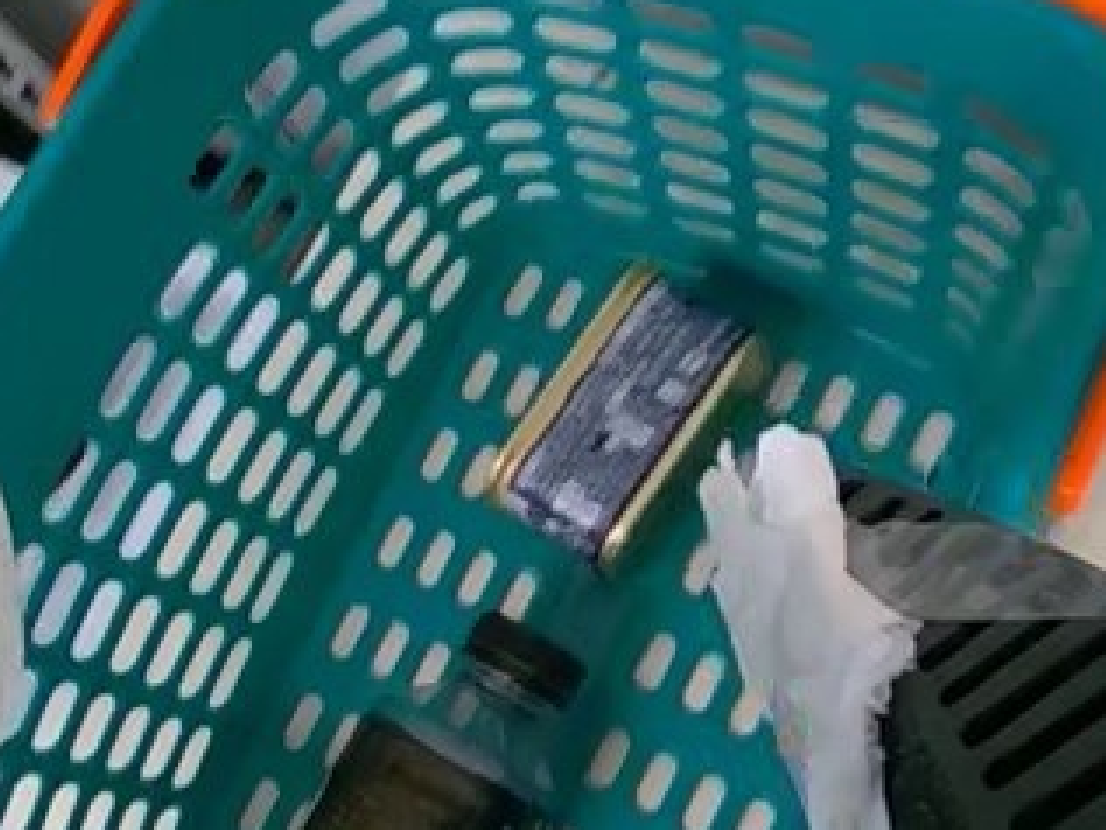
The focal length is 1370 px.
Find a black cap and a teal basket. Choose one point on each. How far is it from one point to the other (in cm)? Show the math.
Black cap: pixel (512, 649), depth: about 44.2 cm
Teal basket: pixel (432, 89), depth: about 45.6 cm
Difference in the image plane: about 18.7 cm
Depth difference = 45.6 - 44.2 = 1.4 cm
Straight-line distance = sqrt(difference in the image plane^2 + depth difference^2) = sqrt(18.7^2 + 1.4^2) = 18.8 cm
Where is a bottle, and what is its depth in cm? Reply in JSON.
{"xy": [432, 807], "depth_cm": 41.4}
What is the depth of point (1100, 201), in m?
0.309
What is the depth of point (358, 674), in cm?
50.9
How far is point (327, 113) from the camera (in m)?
0.434
